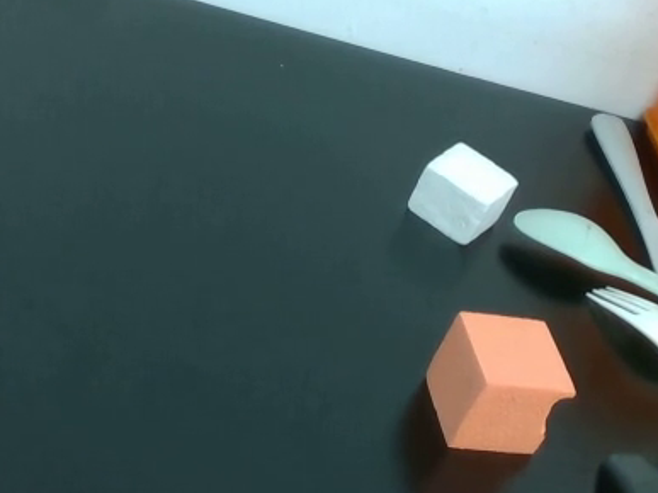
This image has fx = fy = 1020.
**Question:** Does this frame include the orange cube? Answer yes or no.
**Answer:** yes

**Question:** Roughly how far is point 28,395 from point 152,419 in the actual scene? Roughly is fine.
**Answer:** 4 cm

